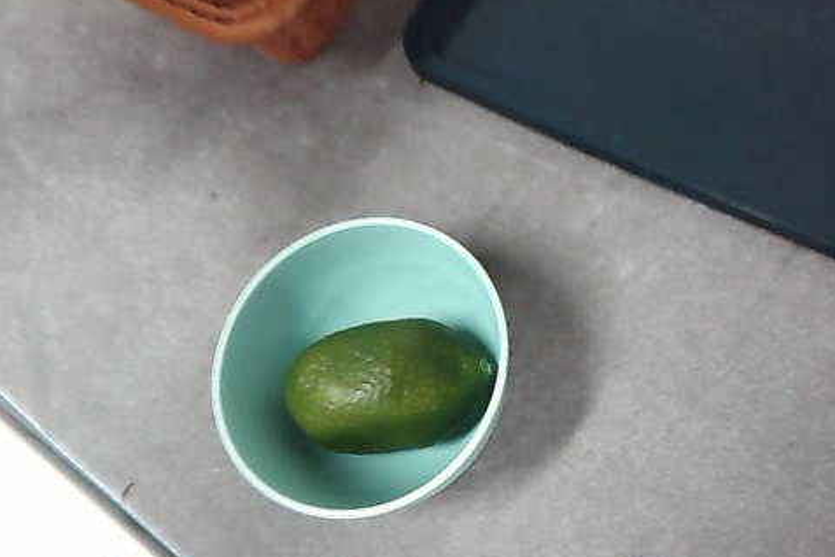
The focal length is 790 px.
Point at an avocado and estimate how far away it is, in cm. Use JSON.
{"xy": [385, 386], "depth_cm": 29.5}
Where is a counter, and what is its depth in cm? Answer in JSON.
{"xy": [65, 191], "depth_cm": 45.4}
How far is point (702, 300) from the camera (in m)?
0.315
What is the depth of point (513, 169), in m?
0.359
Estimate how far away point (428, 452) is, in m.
0.328
